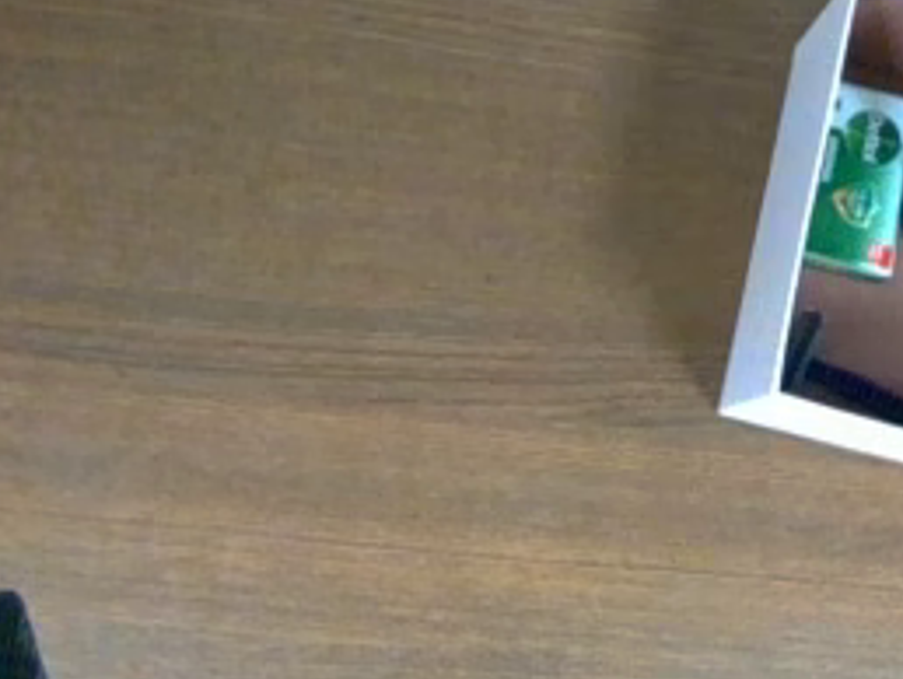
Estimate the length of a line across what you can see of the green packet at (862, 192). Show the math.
True span ≈ 9.0 cm
Edges: (846, 272), (883, 91)
Apparent span = √((883 − 846)² + (272 − 91)²) = 185 px
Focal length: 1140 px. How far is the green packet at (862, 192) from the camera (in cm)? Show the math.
Distance = focal length × true span / apparent span = 1140 × 9.0 / 185 = 55.5 cm
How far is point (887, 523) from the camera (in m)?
0.523
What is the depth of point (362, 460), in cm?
50.1
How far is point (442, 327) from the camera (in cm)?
51.9
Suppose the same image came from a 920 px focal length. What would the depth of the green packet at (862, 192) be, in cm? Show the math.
Distance = focal length × true span / apparent span = 920 × 9.0 / 185 = 44.8 cm
